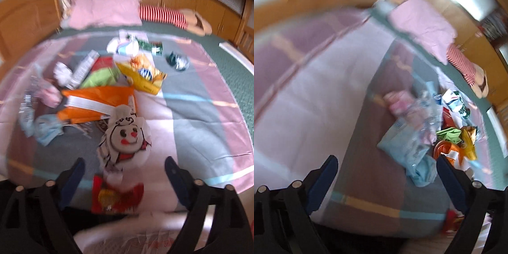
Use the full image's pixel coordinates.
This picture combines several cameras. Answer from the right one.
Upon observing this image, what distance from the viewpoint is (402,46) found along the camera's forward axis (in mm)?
548

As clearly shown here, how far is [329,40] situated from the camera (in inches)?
12.17

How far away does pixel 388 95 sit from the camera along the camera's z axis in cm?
31.2

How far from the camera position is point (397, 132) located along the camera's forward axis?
24.1cm

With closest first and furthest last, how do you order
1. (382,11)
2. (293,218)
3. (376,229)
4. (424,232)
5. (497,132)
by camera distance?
(293,218) → (376,229) → (424,232) → (382,11) → (497,132)

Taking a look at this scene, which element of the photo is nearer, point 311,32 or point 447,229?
point 447,229

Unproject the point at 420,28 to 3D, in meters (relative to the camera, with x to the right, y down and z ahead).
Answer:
(0.234, -0.596, 0.654)

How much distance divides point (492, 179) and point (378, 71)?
28.83 inches

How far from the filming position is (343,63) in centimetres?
30.2

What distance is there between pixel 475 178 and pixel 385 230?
40.3 cm

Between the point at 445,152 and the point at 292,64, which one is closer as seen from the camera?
the point at 292,64

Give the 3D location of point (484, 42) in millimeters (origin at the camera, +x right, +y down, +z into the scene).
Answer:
(1103, -893, 933)

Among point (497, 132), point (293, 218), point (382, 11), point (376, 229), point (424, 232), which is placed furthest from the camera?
point (497, 132)

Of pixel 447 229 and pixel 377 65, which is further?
pixel 377 65

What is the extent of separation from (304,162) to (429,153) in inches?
10.73

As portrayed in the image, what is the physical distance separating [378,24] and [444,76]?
1.509 feet

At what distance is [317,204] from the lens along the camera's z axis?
0.072 m

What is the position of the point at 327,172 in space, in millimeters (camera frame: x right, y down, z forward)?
(-40, 34, 92)

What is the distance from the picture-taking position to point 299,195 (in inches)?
2.45

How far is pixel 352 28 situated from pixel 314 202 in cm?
53.6

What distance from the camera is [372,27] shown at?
495mm

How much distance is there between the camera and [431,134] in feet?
0.846

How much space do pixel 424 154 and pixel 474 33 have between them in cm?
149.2
